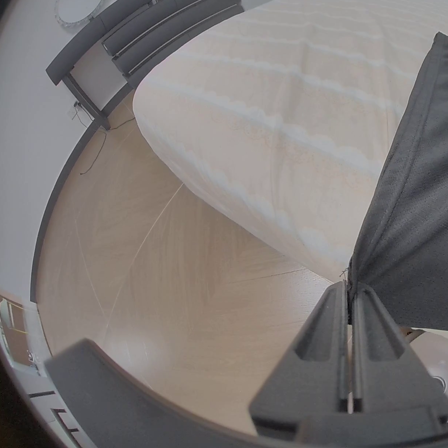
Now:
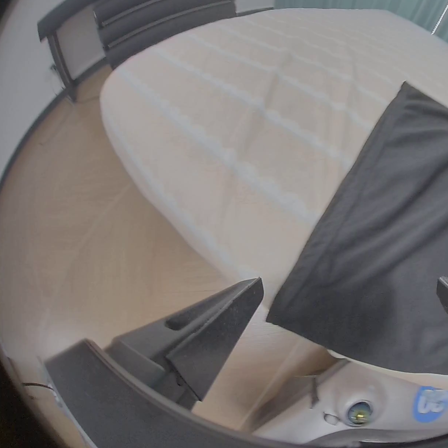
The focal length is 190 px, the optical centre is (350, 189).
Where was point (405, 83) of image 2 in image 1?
[439, 34]
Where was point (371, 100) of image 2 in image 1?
[408, 53]
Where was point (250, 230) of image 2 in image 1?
[309, 189]
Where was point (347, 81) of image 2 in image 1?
[379, 40]
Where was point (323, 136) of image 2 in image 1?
[369, 90]
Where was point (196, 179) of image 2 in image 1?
[243, 149]
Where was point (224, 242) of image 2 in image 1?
[280, 206]
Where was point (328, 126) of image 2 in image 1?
[371, 80]
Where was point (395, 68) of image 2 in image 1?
[423, 24]
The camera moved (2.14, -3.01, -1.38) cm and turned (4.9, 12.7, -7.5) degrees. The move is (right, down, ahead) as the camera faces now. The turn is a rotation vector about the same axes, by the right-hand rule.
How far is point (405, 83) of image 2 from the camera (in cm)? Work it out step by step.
In image 1: (439, 34)
Lens distortion: too large to triangulate
Depth ≈ 34.8 cm
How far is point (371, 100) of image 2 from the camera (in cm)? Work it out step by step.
In image 1: (408, 53)
Lens distortion: too large to triangulate
Depth ≈ 28.9 cm
